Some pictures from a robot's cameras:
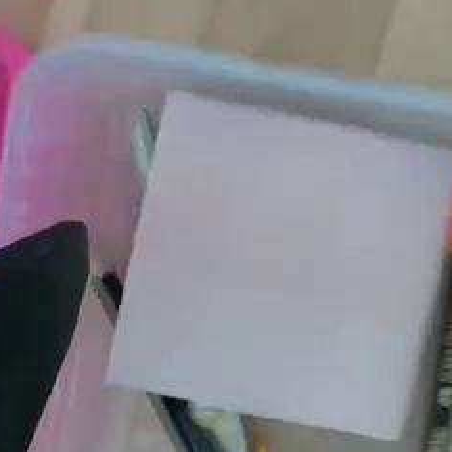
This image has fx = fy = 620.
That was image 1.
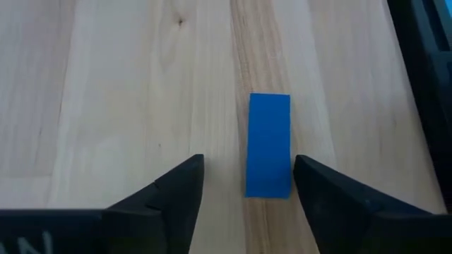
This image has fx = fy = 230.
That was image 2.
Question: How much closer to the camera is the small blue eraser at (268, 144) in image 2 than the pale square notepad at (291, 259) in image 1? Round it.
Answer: 5 cm

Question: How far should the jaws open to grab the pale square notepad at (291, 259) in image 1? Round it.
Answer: 8 cm

